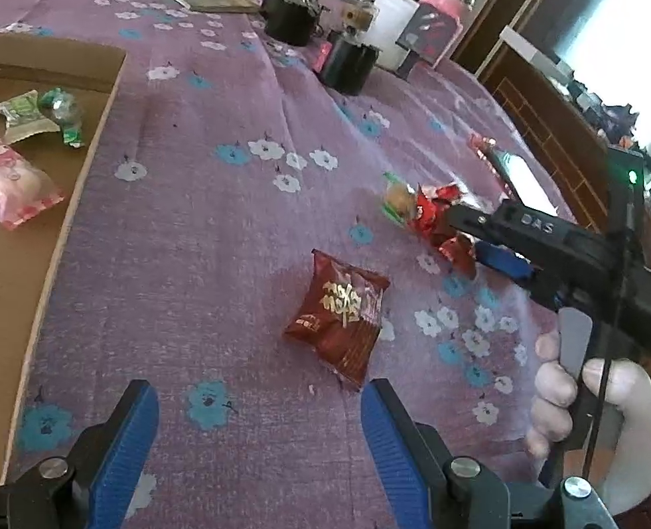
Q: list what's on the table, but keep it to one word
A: snacks
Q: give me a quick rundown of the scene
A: A table is covered with a purple cloth printed with white and blue flowers, and a dark red packet lies near the middle. A cardboard box with a few wrapped items is on the left, and a hand holds a second black gripper on the right. Some dark containers sit toward the back.
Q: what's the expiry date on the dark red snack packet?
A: can't tell from the photo
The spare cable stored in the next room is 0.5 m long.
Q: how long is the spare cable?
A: The spare cable is 0.5 m long.
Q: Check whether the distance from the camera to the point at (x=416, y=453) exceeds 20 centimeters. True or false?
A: false
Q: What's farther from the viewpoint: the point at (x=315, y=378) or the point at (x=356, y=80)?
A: the point at (x=356, y=80)
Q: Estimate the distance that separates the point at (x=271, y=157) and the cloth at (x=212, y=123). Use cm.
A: ~5 centimeters
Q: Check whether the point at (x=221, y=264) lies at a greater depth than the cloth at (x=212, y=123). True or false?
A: false
